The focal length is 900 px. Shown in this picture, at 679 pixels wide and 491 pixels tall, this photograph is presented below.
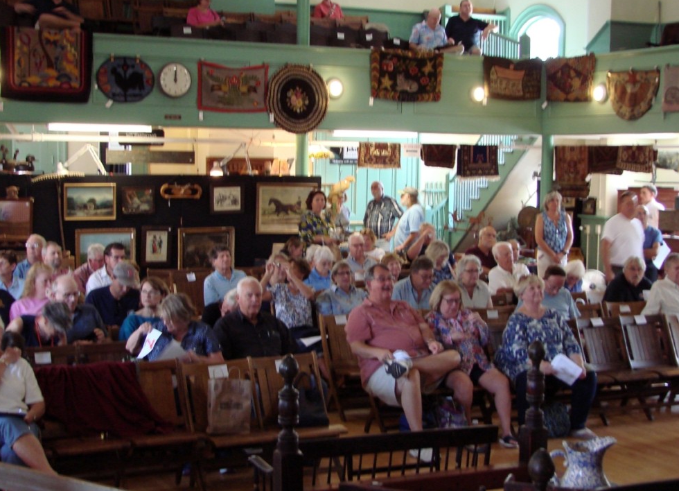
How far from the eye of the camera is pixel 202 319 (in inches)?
289

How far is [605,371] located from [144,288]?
3952 mm

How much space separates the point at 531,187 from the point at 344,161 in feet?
11.5

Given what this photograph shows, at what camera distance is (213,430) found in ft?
18.4

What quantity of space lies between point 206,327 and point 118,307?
4.93ft

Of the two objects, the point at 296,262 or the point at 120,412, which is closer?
the point at 120,412

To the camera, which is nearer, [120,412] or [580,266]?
[120,412]

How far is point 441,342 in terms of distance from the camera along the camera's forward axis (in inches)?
267

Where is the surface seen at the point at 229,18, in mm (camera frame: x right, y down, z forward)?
(-1660, -3430, 13546)

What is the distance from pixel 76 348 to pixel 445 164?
7.53m

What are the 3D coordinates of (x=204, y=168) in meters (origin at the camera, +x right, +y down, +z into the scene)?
(-2.43, -1.39, 16.07)

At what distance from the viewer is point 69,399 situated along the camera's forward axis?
5.56 m

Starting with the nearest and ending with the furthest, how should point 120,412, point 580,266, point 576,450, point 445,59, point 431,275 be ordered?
point 576,450
point 120,412
point 431,275
point 580,266
point 445,59

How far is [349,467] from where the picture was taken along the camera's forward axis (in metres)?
4.23

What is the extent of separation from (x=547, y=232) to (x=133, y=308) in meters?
5.20

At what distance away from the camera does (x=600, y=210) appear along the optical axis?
51.0 ft

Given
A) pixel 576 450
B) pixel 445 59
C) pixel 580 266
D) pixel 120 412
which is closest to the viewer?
pixel 576 450

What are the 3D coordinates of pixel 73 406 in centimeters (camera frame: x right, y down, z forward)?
(-165, 100, 554)

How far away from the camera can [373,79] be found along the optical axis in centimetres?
1194

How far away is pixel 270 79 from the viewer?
11.4 meters

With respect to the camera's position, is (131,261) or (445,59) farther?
(445,59)

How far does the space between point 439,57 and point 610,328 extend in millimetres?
5560

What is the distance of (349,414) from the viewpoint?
7596 mm
